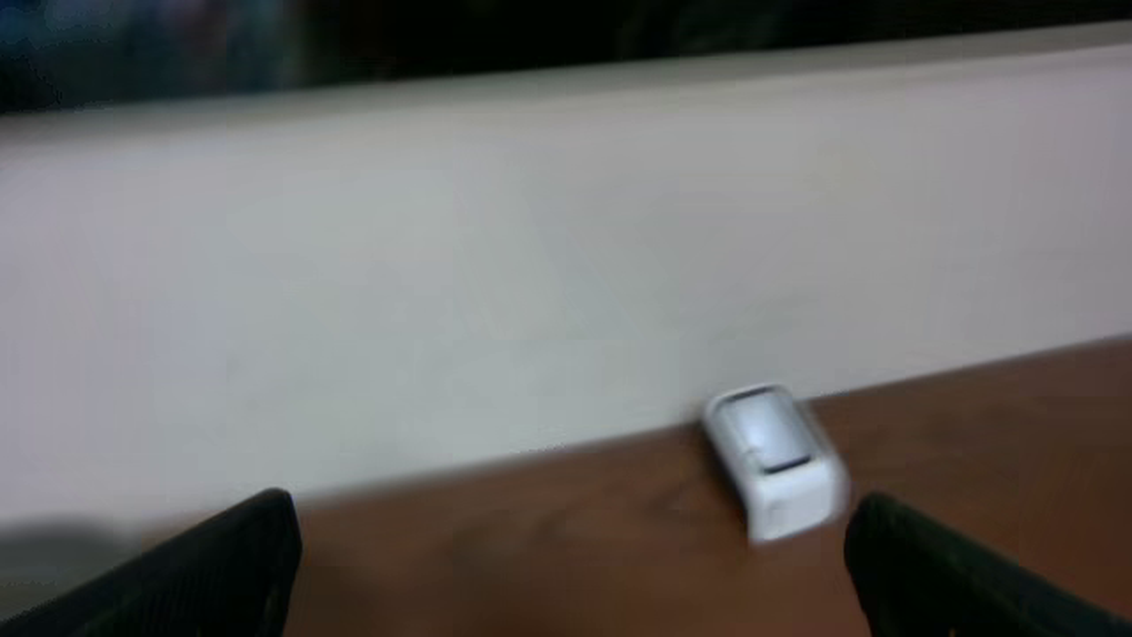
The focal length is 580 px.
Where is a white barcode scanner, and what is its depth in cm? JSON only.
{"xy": [784, 466], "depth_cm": 51.6}
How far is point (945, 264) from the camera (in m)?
0.63
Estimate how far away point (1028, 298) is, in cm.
68.8
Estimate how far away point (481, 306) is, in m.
0.53
